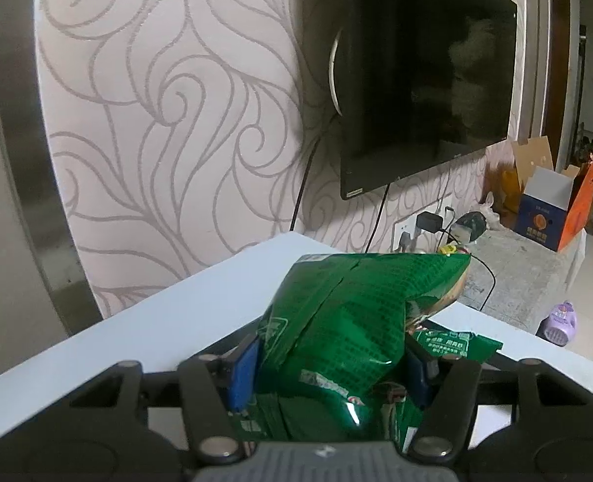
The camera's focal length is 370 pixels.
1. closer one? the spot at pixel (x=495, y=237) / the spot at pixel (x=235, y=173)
spot at pixel (x=235, y=173)
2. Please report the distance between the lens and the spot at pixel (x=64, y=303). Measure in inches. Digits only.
15.1
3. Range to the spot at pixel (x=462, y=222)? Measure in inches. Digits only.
47.4
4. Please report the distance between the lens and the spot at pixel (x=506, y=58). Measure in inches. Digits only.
38.0
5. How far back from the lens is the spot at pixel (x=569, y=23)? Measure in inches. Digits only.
75.1
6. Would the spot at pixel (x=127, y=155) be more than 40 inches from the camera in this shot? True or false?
False.
